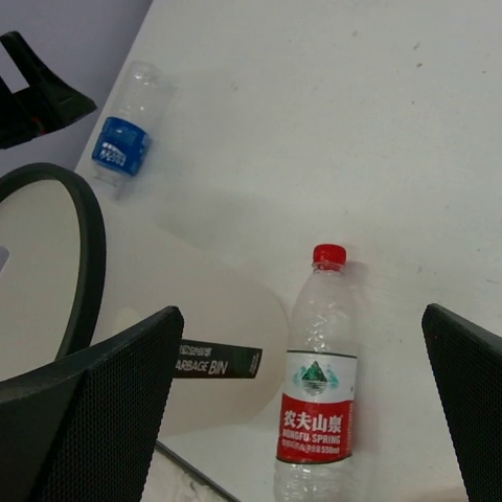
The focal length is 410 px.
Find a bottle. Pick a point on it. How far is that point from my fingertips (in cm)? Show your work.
Where the fingertips would meet: at (302, 307), depth ≈ 14.9 cm
Bottle: at (313, 465), depth ≈ 31.8 cm
Forward = object depth - fingertip depth = 31.8 - 14.9 = 16.9 cm
Right of the fingertips ≈ 0.7 cm
Down from the fingertips ≈ 14.4 cm
Distance = √(forward² + right² + down²) = √(16.9² + 0.7² + 14.4²) = 22.2 cm
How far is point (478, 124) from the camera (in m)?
0.393
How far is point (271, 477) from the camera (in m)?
0.388
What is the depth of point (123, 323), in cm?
23.4
